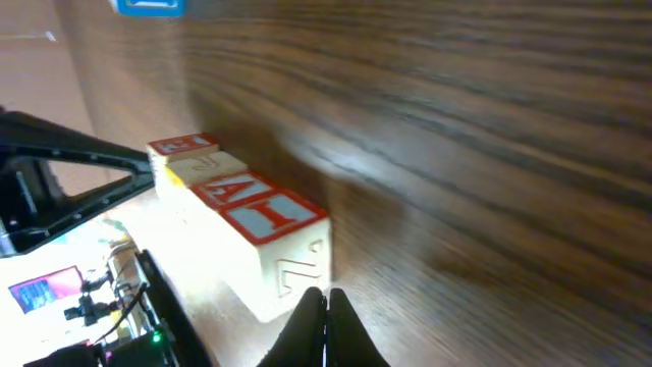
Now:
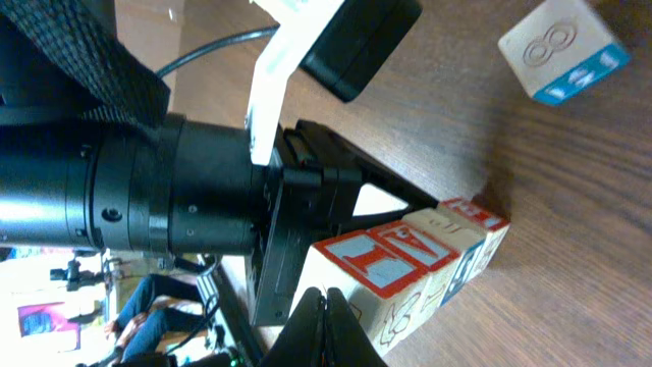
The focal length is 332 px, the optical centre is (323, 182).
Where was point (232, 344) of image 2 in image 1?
[158, 322]
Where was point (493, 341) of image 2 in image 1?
hidden
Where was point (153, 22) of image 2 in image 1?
[37, 50]
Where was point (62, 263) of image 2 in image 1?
[75, 302]
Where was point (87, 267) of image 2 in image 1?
[99, 299]
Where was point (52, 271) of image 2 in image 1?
[66, 311]
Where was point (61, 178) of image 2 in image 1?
out of view
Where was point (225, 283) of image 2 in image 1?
[155, 272]
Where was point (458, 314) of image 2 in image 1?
hidden
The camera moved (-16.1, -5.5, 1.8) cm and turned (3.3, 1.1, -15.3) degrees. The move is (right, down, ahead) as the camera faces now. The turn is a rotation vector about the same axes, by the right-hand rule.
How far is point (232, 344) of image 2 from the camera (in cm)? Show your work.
Match in image 1: (158, 322)
Lens distortion: small
Without the rotation = (158, 322) rotated by (-3.3, -1.1, 15.3) degrees = (111, 295)
Shift in x = 111 − 232 = -121 px
Pixels from centre = 111 − 323 = -212 px
Depth = (focal length × move right − pixels from centre × move ahead) ÷ shift = (332 × (-16.1) − (-212) × 1.8) ÷ (-121) = (-5345.2 − (-381.6)) ÷ (-121) = -4963.6 ÷ (-121) = 41.0 cm
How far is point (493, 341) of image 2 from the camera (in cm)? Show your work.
Match in image 1: hidden, so can't triangulate
Depth by eye ≈ 18.0 cm
